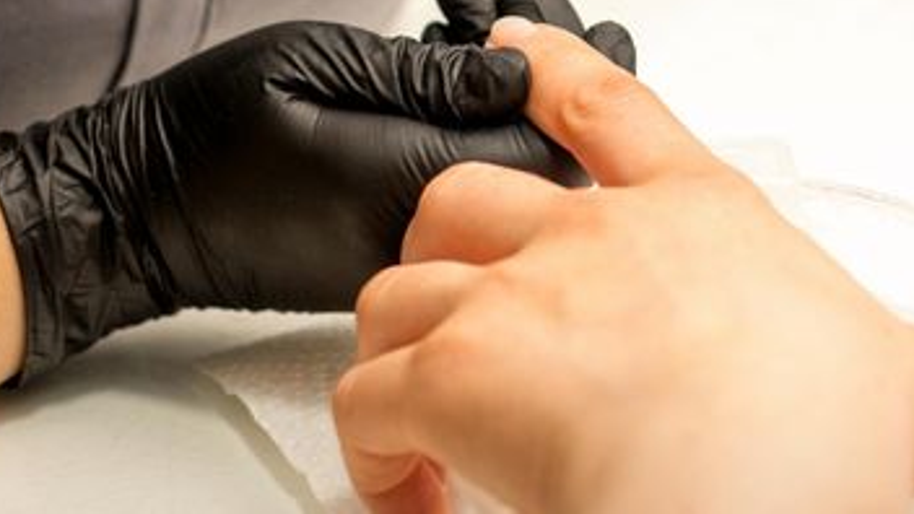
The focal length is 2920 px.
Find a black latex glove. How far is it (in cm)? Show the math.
Pixel: (247, 175)
Edge pixels: (19, 247), (523, 92)
Span in pixels = √((523 − 19)² + (247 − 92)²) = 527 px
Actual span ≈ 16.0 cm
Depth = focal length × actual span / span in pixels = 2920 × 16.0 / 527 = 88.7 cm
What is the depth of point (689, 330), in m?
0.721
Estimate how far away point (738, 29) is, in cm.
105.6
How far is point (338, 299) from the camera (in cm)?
88.8
